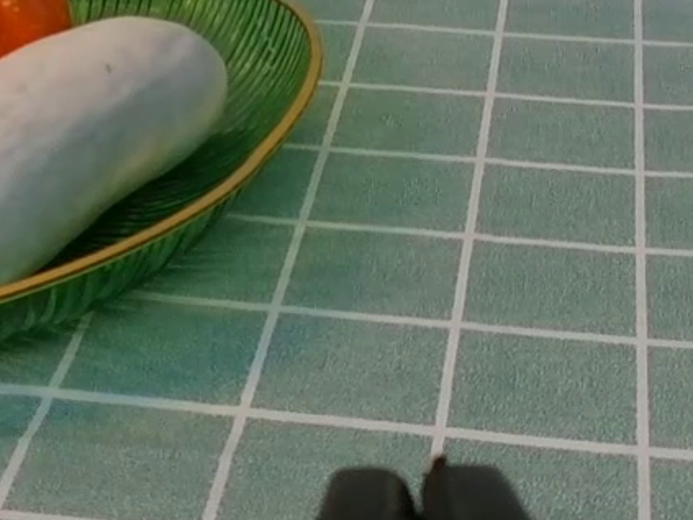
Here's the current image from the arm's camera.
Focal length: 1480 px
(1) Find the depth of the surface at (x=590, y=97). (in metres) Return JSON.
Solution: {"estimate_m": 0.472}
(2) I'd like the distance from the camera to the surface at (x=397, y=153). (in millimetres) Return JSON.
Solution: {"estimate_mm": 449}
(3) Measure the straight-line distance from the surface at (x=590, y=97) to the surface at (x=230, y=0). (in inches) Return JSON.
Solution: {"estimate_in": 4.7}
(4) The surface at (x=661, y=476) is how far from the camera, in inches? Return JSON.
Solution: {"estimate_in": 13.2}
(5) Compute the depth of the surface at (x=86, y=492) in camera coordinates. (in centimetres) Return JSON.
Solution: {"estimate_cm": 33.5}
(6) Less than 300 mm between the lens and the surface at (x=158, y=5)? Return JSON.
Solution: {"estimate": false}
